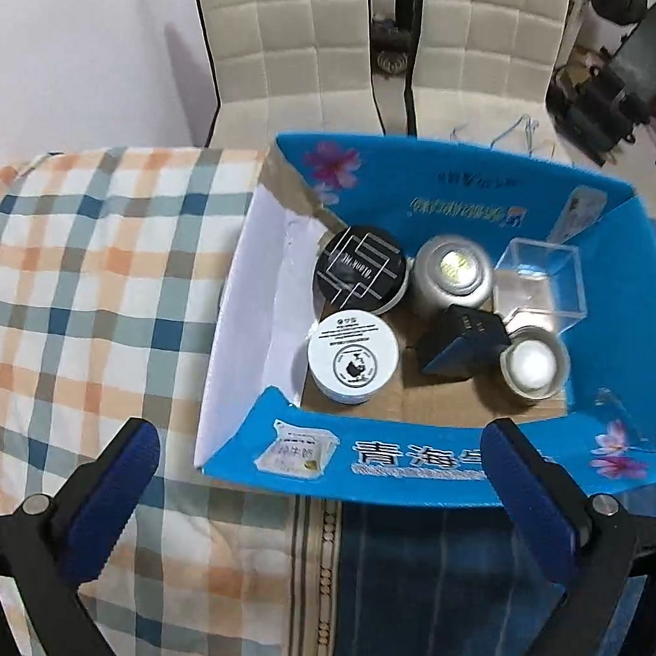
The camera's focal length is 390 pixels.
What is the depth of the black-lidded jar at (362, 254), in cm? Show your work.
Real size ≈ 7.1 cm
Opposite edges: (359, 309), (365, 225)
Apparent size = sqrt((365 - 359)^2 + (309 - 225)^2) = 84 px
Depth = focal length * real size / apparent size = 390 * 7.1 / 84 = 33.0 cm
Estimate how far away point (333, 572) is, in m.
0.261
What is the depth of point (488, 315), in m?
0.289
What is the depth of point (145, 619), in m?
0.242
